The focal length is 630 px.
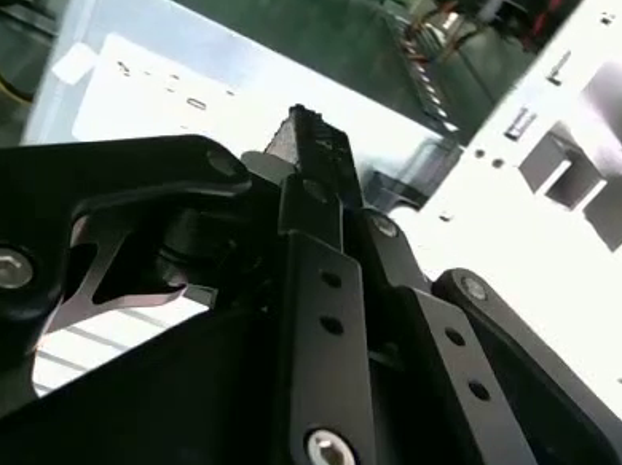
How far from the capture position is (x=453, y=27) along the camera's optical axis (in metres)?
0.31

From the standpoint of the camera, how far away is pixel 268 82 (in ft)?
0.70

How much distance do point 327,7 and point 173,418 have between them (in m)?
0.26

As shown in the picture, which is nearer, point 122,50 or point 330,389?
point 330,389

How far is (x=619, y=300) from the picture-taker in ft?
1.59

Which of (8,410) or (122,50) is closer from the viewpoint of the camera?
(8,410)

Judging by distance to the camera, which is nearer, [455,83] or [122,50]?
[122,50]

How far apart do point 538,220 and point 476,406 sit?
14.90 inches

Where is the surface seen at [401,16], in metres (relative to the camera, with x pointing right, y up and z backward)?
(0.050, 0.119, -0.345)

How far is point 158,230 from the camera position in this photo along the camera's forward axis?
0.11 m

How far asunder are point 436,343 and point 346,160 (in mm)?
67

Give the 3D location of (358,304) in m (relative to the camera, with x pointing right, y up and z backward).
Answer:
(0.007, -0.011, -0.095)

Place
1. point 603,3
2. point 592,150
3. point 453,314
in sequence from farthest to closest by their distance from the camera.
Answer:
point 592,150 > point 603,3 > point 453,314

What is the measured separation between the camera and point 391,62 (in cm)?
26.7

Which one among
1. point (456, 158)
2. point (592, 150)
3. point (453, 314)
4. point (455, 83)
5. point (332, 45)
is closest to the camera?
point (453, 314)

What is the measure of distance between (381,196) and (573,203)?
0.647 feet

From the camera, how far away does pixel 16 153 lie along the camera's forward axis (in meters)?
0.09

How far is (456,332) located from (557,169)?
0.29 metres

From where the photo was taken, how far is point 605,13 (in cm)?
18.6

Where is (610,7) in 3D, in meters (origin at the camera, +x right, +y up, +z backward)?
(0.087, 0.066, -0.186)

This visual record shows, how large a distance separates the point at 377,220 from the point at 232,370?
0.06 meters

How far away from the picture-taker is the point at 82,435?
0.208ft

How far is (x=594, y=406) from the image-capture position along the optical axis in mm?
105
